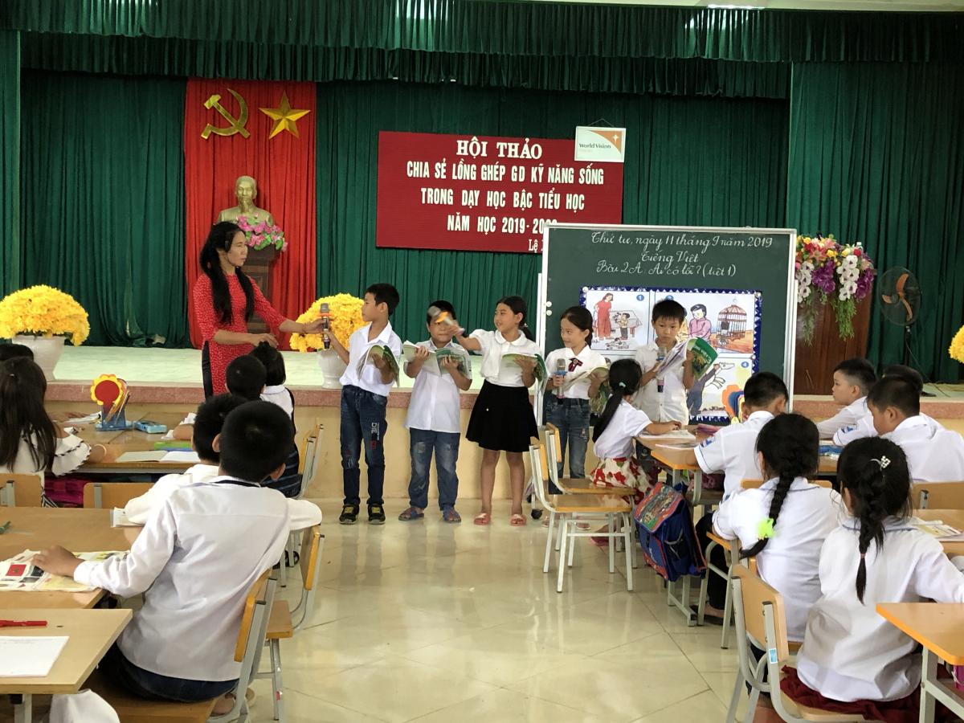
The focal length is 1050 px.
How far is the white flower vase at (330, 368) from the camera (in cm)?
607.0
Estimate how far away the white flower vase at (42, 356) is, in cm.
592.6
